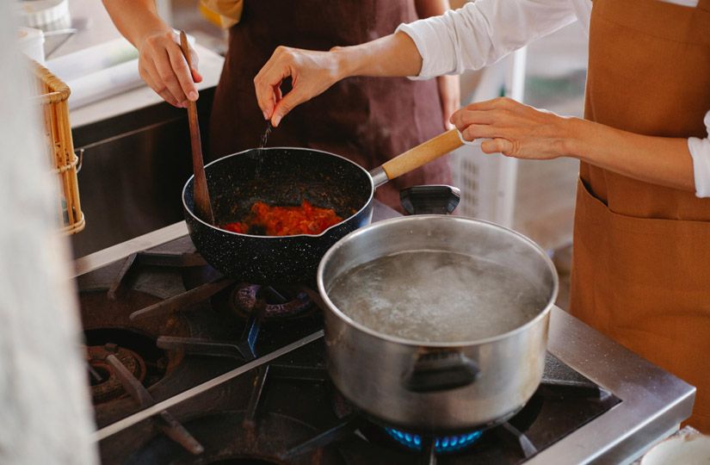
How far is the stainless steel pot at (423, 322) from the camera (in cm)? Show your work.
Edges: (317, 286), (558, 286)
True span ≈ 26.0 cm
Span in pixels = 558 - 317 = 241 px
Focal length ≈ 750 px
Depth = focal length · true span / span in pixels = 750 · 26.0 / 241 = 80.9 cm
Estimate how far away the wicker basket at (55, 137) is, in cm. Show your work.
Edges: (46, 67), (77, 232)
True span ≈ 27.6 cm
Span in pixels = √((77 - 46)² + (232 - 67)²) = 168 px
Depth = focal length · true span / span in pixels = 750 · 27.6 / 168 = 123.2 cm
